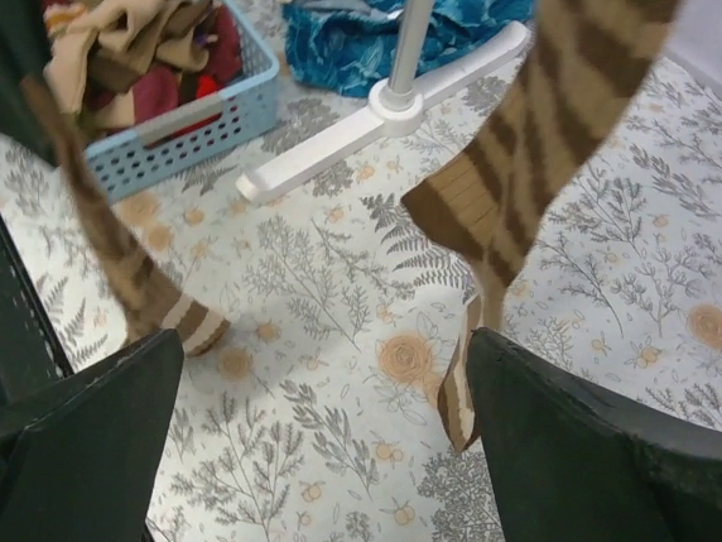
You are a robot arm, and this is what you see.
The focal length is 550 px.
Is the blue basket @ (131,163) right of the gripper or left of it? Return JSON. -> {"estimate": "left"}
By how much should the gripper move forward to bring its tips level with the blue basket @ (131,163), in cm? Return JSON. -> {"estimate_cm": 31.2}
